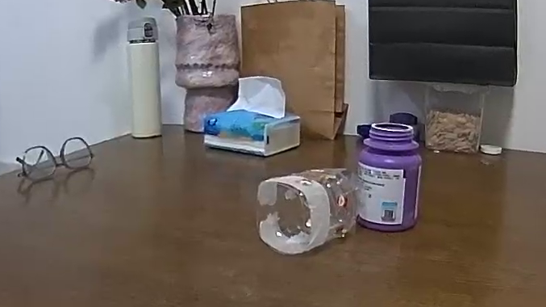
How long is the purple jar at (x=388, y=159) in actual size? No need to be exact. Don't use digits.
One hundred six millimetres

